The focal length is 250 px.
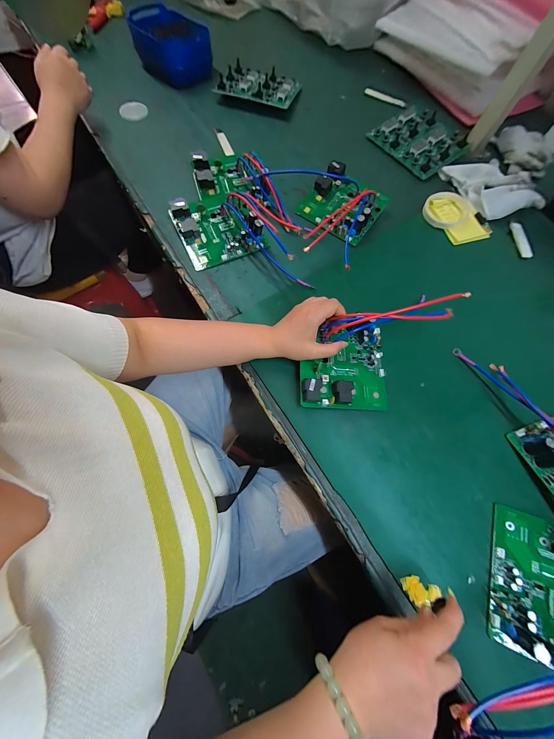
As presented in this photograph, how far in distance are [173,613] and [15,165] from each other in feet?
2.20

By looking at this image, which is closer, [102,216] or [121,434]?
[121,434]

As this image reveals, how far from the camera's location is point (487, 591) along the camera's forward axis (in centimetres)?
32.7

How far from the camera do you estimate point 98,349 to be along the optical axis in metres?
0.28

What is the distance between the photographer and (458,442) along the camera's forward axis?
0.39 meters

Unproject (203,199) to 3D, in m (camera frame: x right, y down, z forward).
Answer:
(-0.156, -0.361, 0.533)

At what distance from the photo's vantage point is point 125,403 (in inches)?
9.45

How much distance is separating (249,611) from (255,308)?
104.8cm

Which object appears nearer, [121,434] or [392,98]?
[121,434]

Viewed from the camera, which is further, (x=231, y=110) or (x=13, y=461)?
(x=231, y=110)

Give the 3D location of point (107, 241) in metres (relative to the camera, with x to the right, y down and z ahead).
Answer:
(-0.477, -0.360, 0.705)

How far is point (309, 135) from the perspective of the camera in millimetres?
649

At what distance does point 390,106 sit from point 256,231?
1.978 feet

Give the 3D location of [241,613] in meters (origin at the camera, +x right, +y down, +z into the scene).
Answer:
(-0.124, 0.854, 0.878)

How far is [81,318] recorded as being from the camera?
27.5 cm

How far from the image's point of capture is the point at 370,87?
71.6cm

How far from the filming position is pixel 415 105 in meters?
0.66

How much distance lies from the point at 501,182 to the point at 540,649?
2.689ft

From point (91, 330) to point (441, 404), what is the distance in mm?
501

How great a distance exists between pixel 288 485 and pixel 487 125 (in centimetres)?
93.8

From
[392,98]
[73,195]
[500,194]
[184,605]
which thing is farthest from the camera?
[392,98]

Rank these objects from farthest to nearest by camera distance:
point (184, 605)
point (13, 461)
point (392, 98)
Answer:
point (392, 98), point (184, 605), point (13, 461)

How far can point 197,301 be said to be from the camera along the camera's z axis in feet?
1.52
